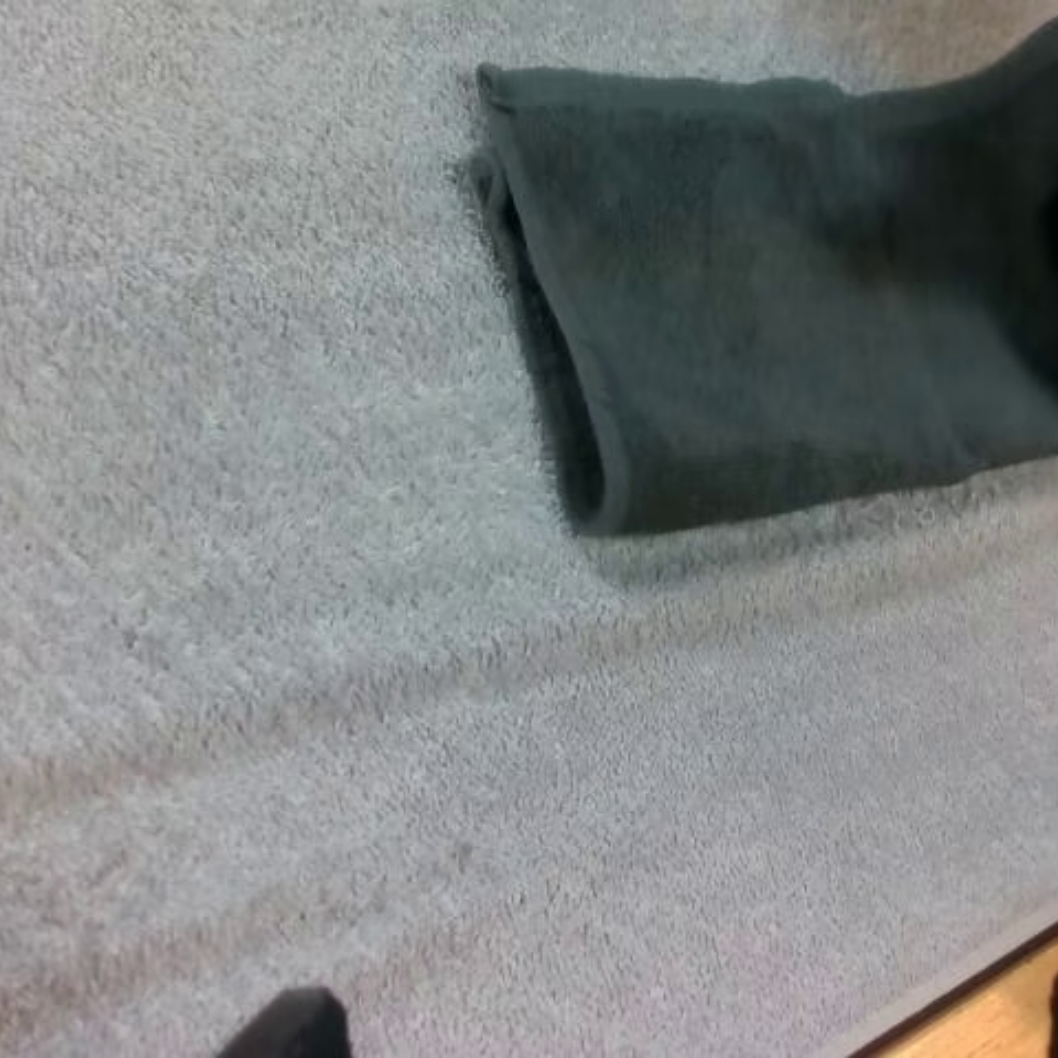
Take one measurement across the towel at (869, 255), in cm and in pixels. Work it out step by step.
True size ≈ 13.7 cm
Opposite edges: (843, 92), (906, 488)
Size in pixels = sqrt((906 - 843)^2 + (488 - 92)^2) = 401 px
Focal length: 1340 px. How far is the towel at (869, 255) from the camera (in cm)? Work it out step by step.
Distance from the camera = focal length * true size / size in pixels = 1340 * 13.7 / 401 = 45.8 cm
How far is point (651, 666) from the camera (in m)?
0.385
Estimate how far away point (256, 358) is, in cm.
33.5
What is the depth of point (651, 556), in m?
0.393
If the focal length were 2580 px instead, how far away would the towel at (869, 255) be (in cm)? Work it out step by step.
Distance from the camera = focal length * true size / size in pixels = 2580 * 13.7 / 401 = 88.1 cm
